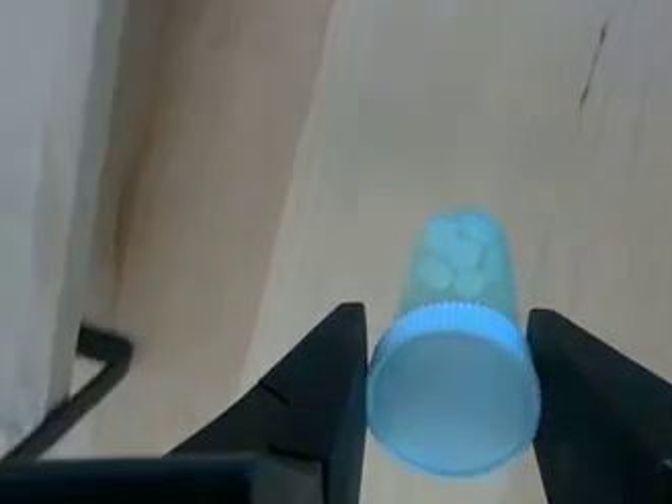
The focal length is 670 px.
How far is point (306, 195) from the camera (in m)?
0.203
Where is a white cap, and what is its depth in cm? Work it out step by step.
Pixel: (453, 396)
Edges: (453, 304), (453, 476)
Span in pixels = 476 - 304 = 172 px
Actual span ≈ 2.5 cm
Depth = focal length * actual span / span in pixels = 670 * 2.5 / 172 = 9.7 cm
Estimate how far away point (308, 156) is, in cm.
20.0
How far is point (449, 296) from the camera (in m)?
0.109
